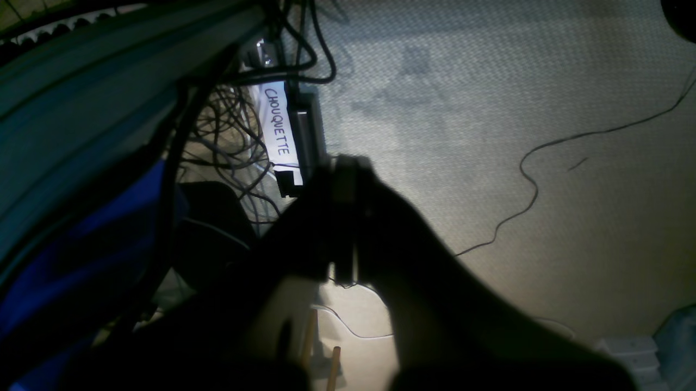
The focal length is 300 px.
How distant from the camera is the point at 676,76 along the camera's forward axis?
1.701 feet

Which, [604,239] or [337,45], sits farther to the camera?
[604,239]

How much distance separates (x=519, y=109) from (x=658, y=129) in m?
0.287

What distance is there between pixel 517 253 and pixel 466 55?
0.536 m

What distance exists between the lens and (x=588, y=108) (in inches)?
21.87

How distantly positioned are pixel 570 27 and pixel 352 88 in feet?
1.201

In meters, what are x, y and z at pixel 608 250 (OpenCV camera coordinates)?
(0.684, 0.143, 0.773)

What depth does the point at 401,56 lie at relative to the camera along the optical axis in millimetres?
504

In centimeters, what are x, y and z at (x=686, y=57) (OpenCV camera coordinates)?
(58.3, -23.8, 49.9)

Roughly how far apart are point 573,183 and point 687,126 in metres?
0.216

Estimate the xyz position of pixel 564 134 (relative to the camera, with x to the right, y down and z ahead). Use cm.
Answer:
(42.9, -12.1, 58.7)

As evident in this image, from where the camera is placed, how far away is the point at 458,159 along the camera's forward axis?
2.039 feet

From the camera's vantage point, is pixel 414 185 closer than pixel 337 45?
No

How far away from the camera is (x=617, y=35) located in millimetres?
482

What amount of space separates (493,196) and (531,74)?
0.267 meters

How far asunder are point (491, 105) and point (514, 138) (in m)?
0.093

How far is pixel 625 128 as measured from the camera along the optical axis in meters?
0.574

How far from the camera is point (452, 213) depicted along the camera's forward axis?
2.319 feet

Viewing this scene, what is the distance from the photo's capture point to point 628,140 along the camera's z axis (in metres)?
0.586

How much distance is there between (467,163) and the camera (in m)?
0.627

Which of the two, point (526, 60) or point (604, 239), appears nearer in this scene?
point (526, 60)
